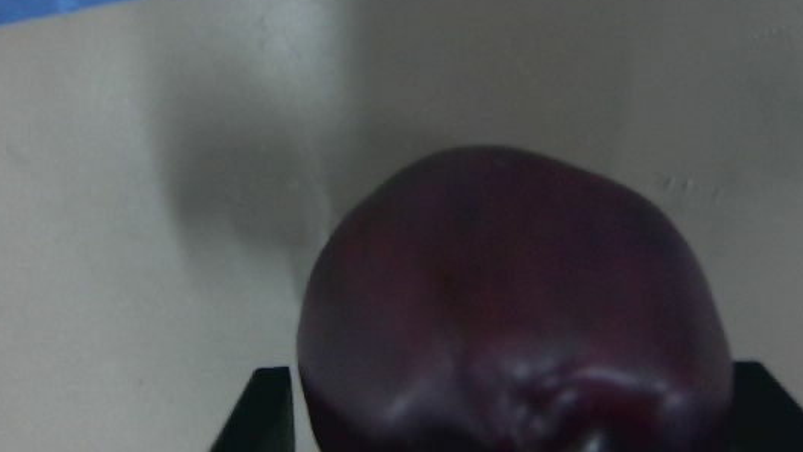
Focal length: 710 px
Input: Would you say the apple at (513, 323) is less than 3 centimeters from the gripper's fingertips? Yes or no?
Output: No.
